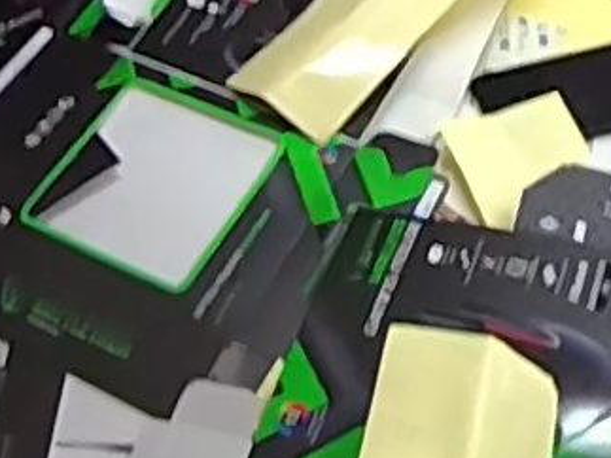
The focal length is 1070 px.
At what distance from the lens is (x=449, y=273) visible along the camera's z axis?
593 mm

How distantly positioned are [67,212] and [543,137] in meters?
0.309

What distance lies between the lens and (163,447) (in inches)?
22.74

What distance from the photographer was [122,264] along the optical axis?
64.1cm

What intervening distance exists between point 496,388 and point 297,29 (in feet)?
1.060

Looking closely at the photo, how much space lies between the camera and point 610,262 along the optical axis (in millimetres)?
572

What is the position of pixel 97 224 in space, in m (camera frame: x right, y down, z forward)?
(-0.127, -0.004, 0.660)

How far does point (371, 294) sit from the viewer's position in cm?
59.4

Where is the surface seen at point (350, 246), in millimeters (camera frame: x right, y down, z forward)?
(27, 10, 622)

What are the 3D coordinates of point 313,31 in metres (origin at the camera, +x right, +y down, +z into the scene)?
(0.005, -0.133, 0.708)

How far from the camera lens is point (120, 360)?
0.611 m

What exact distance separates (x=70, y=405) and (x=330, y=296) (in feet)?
0.504

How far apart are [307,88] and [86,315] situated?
19.7 cm

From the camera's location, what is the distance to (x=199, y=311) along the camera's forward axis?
0.616 metres

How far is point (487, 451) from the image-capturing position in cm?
47.3

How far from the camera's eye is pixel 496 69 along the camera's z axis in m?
0.734
